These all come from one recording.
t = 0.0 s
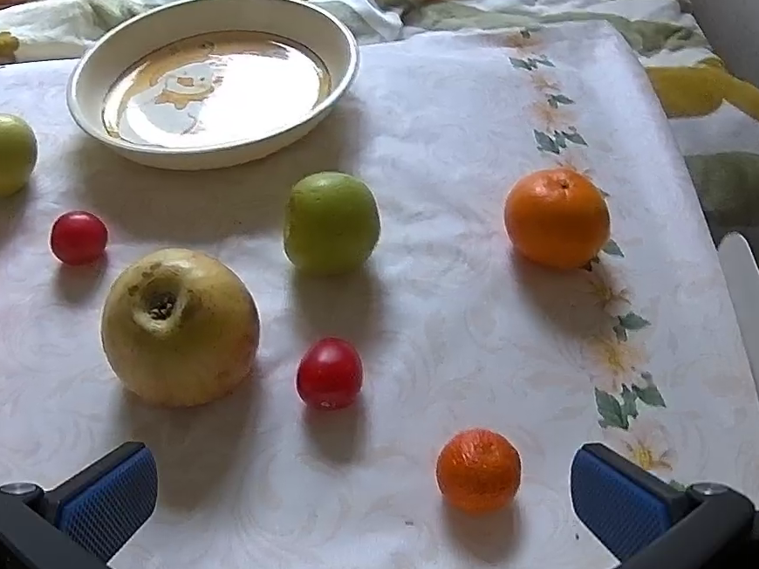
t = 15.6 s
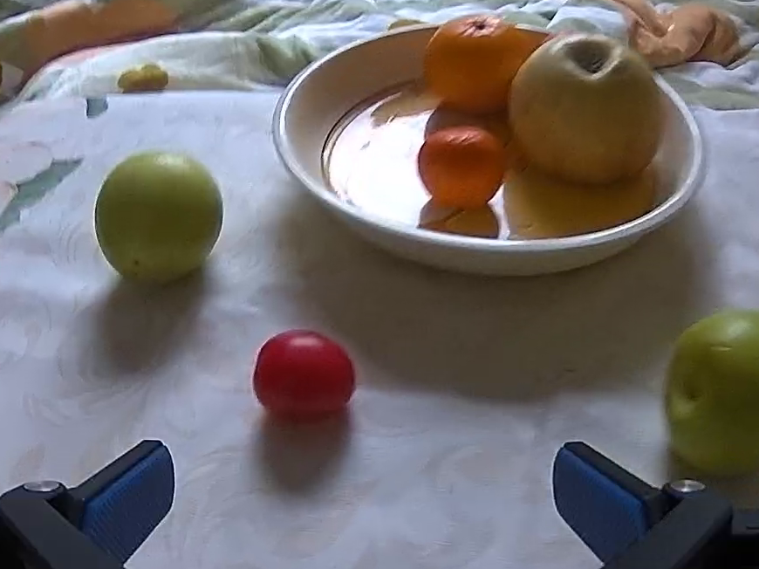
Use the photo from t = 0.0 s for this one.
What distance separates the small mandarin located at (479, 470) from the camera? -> 25.2 cm.
